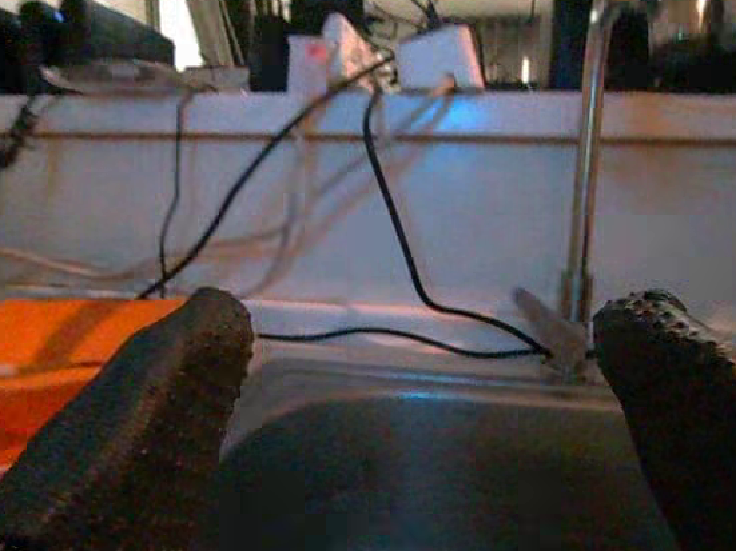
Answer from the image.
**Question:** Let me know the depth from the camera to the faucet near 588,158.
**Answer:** Maybe 40.3 cm.

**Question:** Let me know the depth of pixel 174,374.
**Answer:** Maybe 7.2 cm.

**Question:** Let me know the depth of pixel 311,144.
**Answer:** Maybe 48.8 cm.

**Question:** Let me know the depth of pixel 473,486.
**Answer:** Maybe 43.2 cm.

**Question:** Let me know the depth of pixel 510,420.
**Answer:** Maybe 42.2 cm.

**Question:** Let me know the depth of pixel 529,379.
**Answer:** Maybe 44.9 cm.

